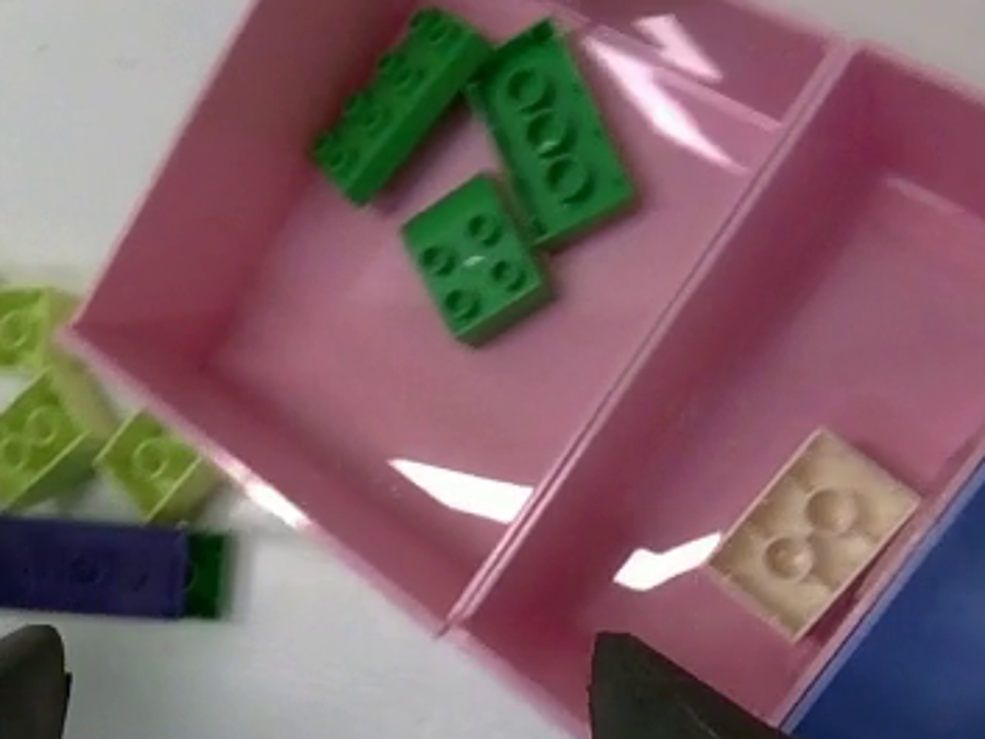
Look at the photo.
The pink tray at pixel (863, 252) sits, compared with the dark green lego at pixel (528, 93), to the right in the photo.
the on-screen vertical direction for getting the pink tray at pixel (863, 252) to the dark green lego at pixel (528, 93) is up
